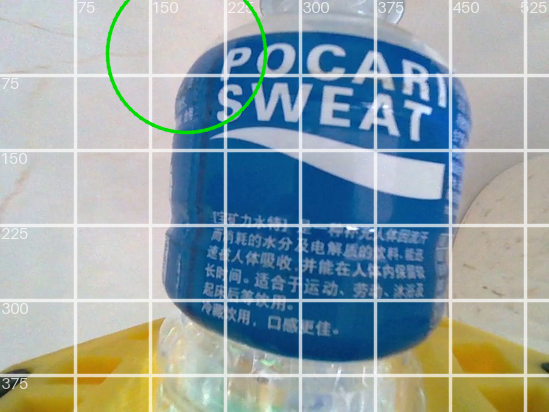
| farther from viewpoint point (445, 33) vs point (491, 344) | point (445, 33) |
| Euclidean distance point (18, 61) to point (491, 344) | 11.3 inches |
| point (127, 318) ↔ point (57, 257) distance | 2.2 inches |
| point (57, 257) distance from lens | 8.0 inches |
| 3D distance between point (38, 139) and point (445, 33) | 12.3 inches |
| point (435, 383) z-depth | 2.3 inches |
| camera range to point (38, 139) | 8.4 inches |
